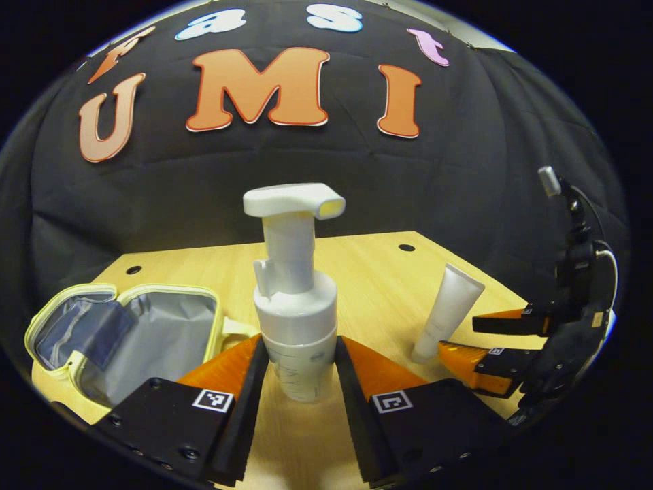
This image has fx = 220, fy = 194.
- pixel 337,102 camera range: 503mm.
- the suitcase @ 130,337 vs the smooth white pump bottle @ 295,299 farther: The suitcase.
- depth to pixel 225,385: 71mm.
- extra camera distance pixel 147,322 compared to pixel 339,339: 161mm.
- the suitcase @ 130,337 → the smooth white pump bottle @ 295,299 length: 408mm.
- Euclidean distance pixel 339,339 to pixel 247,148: 578mm.
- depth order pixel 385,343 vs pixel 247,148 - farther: Pixel 247,148.
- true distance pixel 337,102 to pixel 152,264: 782mm.
